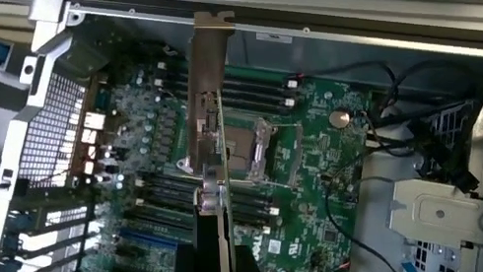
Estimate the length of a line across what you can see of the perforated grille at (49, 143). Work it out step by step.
Actual size ≈ 11.2 cm
Endpoints: (40, 187), (64, 77)
Size in the image = √((64 − 40)² + (187 − 77)²) = 113 px
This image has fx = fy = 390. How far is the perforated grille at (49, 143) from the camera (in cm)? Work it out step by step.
Depth = focal length × actual size ÷ size in the image = 390 × 11.2 ÷ 113 = 38.7 cm
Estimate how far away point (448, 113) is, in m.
0.369
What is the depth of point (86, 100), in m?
0.440
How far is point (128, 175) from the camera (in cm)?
44.9
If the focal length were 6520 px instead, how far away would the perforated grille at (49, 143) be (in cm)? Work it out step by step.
Depth = focal length × actual size ÷ size in the image = 6520 × 11.2 ÷ 113 = 646.2 cm
